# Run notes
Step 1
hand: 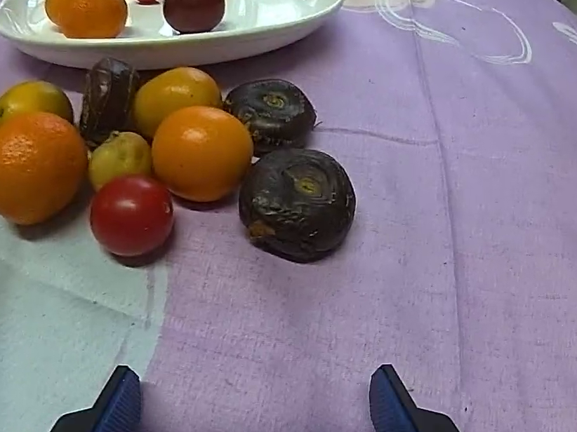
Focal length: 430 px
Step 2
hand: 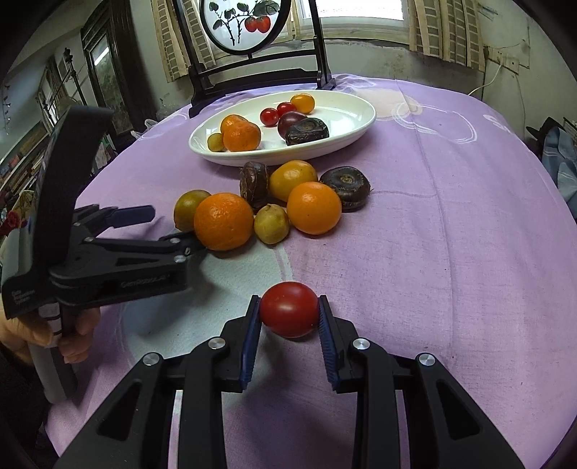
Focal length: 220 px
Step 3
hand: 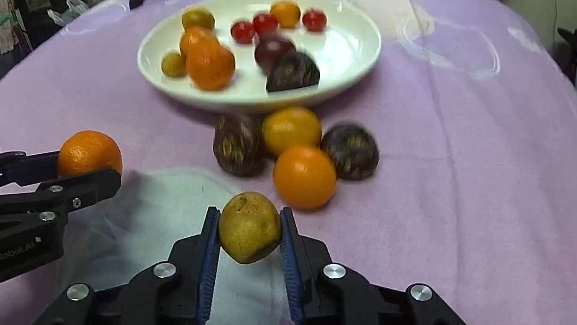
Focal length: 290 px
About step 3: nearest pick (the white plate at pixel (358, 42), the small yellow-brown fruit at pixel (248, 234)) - The small yellow-brown fruit.
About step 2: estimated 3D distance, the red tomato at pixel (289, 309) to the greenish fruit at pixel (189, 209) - 0.12 metres.
